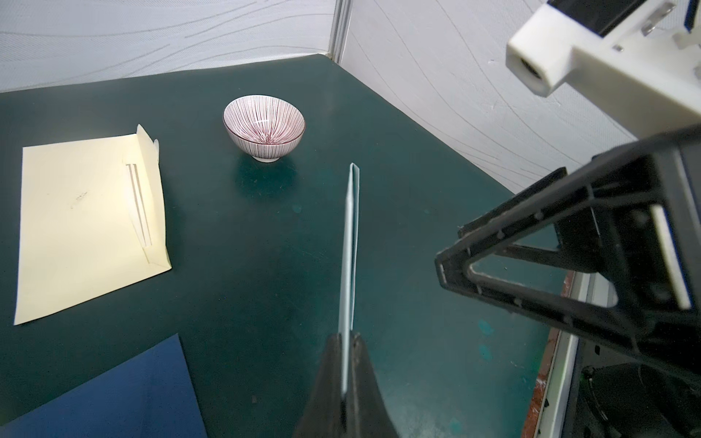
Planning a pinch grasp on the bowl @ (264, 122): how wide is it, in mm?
115 millimetres
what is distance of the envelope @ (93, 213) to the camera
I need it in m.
0.268 metres
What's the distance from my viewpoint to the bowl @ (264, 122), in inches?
15.5 inches
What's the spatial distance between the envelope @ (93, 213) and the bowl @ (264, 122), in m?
0.235 metres
